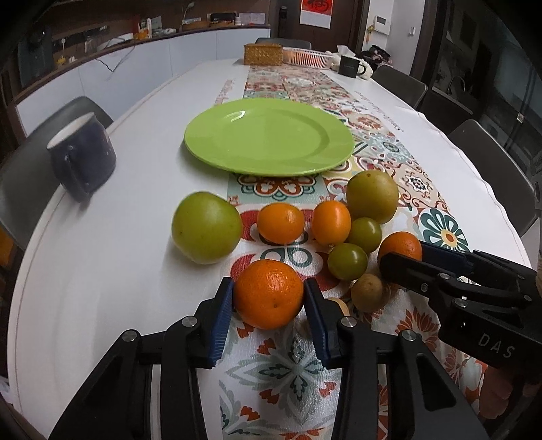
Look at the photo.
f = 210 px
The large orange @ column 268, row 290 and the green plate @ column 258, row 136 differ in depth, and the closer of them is the large orange.
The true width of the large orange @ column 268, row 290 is 3.7 cm.
